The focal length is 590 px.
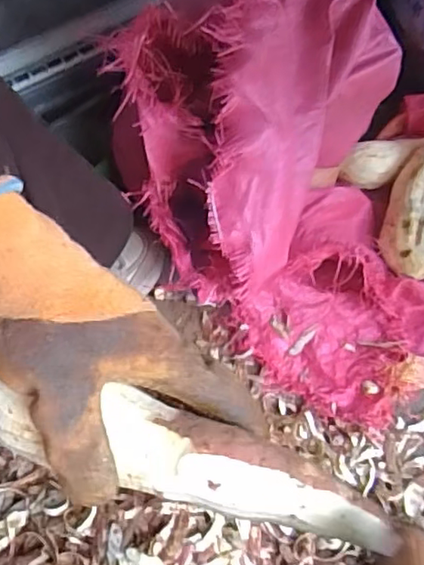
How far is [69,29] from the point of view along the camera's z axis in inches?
31.22

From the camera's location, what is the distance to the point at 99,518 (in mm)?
648

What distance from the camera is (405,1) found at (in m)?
0.905

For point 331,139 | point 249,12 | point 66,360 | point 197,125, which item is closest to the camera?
point 66,360

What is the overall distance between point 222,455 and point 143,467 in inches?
1.54

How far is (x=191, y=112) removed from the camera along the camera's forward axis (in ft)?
2.115

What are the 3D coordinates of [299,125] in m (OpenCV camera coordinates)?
(0.096, -0.176, 0.661)

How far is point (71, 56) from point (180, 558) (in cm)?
65.1

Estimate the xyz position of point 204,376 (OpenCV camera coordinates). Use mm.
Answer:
(-4, 46, 294)

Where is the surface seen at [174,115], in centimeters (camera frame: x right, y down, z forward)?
(-4.2, -18.0, 63.3)

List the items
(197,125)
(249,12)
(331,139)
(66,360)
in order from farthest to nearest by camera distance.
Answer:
(331,139)
(197,125)
(249,12)
(66,360)

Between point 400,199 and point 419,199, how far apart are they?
0.025 m

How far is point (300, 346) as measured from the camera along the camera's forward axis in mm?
800

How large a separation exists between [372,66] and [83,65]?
1.288ft

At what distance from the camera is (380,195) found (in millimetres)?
909

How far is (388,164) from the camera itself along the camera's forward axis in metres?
0.876

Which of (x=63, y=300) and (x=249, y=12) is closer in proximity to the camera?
(x=63, y=300)

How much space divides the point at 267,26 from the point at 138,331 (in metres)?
0.384

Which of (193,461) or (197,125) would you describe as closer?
(193,461)

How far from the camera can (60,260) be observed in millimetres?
279

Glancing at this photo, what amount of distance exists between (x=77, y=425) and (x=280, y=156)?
42.1cm

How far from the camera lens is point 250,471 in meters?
0.283
